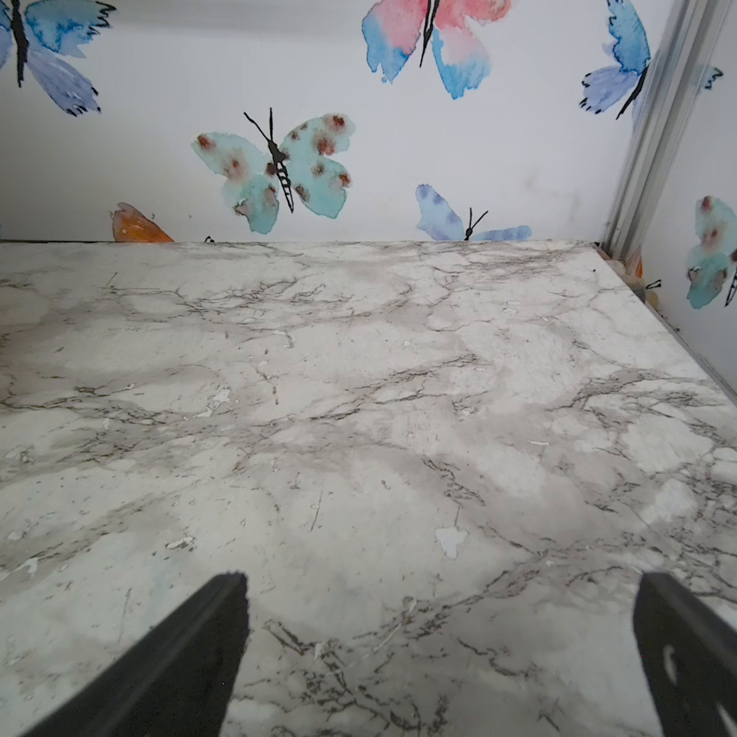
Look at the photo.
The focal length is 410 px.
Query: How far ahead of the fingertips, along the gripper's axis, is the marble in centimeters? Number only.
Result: 14.4
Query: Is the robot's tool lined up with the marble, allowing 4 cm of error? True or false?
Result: false
